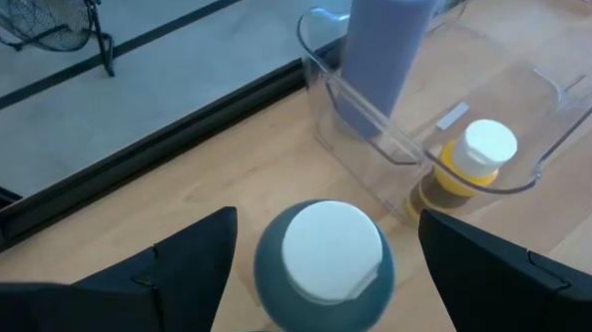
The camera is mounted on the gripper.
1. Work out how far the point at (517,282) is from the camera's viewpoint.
6.5 cm
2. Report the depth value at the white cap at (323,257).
8.7 cm
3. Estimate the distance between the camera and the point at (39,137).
127.6 cm
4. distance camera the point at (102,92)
138.6 cm
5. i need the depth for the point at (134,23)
158.7 cm
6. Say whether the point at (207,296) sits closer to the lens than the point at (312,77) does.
yes
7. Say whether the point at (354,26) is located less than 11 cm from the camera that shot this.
no
